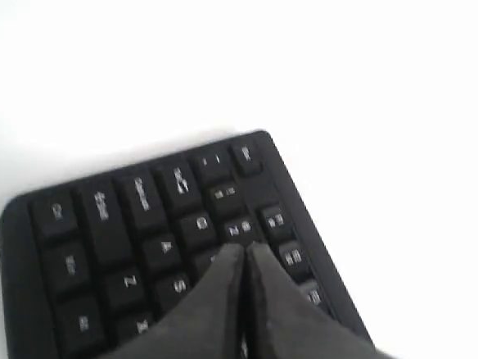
* **distance from fingertips to the keyboard at 117,238:** 83 mm
